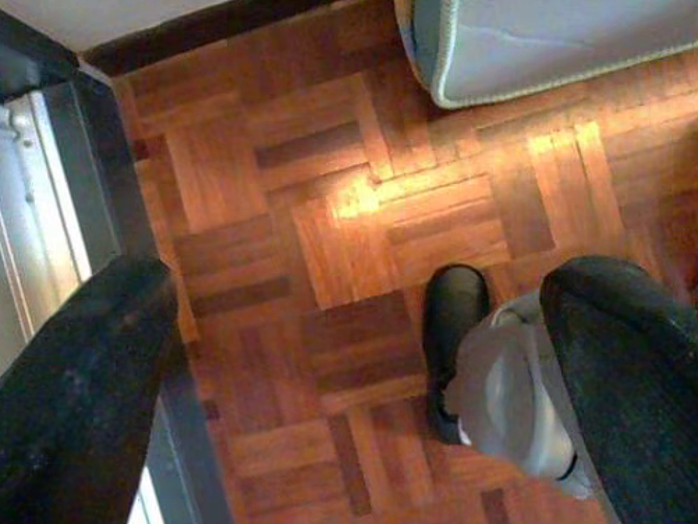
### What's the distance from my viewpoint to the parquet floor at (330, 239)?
64.9 centimetres from the camera.

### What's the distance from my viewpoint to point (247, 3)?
58.6 centimetres from the camera.

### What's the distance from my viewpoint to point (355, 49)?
63.0 centimetres from the camera.

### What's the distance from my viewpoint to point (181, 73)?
65.1 centimetres from the camera.

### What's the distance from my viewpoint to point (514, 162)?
62.7 centimetres from the camera.

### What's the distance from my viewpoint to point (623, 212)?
62.4 centimetres from the camera.

